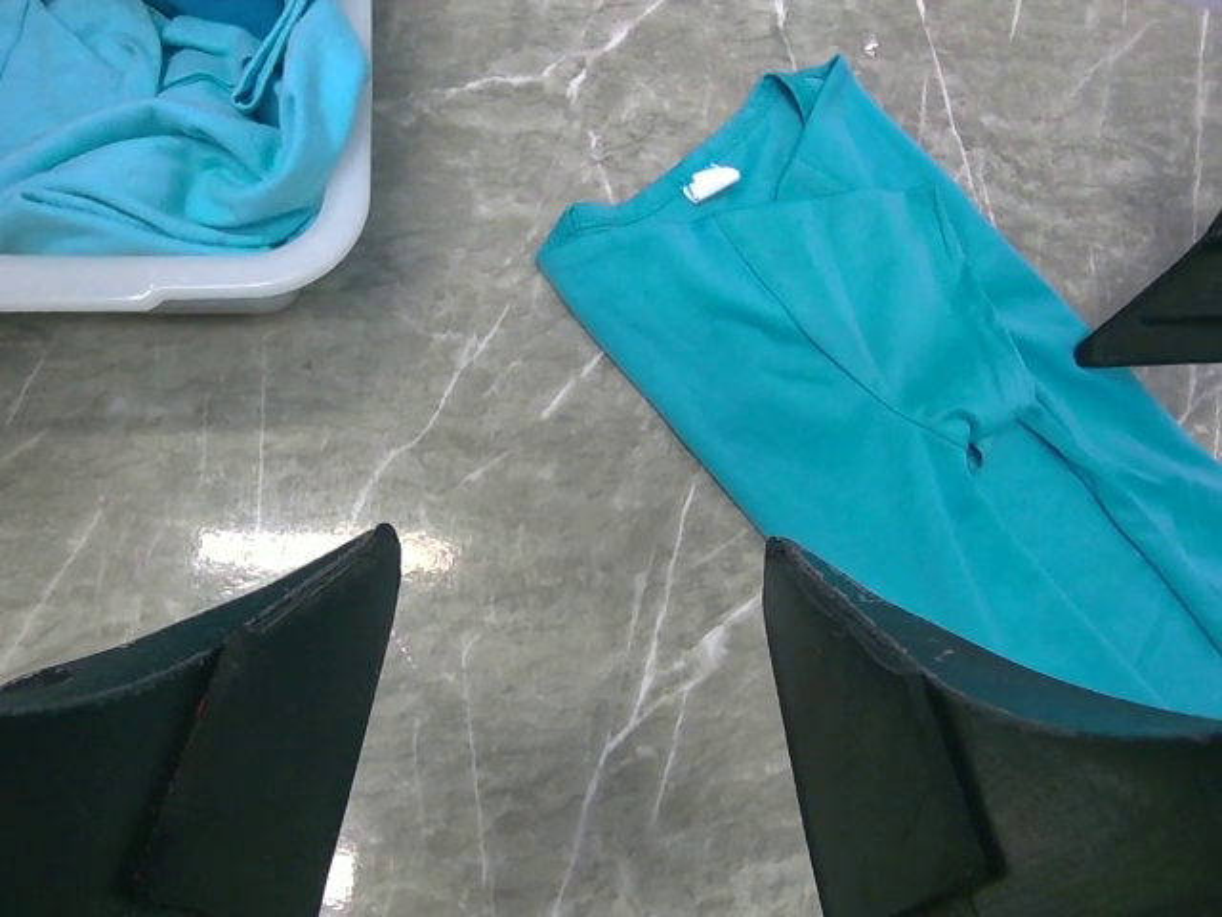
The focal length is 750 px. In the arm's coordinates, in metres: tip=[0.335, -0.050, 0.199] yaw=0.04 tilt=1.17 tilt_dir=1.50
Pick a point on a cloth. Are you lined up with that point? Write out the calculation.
Cloth: pixel (833, 329)
Spot straight below the gripper: (494, 618)
Gap right in the picture ≈ 0.164 m
Gap up in the picture ≈ 0.149 m
Picture right, in the arm's axes = (cos(yaw), sin(yaw)) = (cos(0.04), sin(0.04)) = (0.999, 0.040)
Picture up, in the arm's axes = (-sin(yaw), cos(yaw)) = (-0.040, 0.999)
Move = gap right × picture right + gap up × picture up = 0.164 × (0.999, 0.040) + 0.149 × (-0.040, 0.999) = (0.158, 0.155) m
Target = tip + move = (0.335, -0.050) + (0.158, 0.155) = (0.493, 0.105) m
Length of the move = √(0.158² + 0.155²) = 0.221 m
Lined up (within 0.02 m)? 0.221 ≥ 0.02, so no
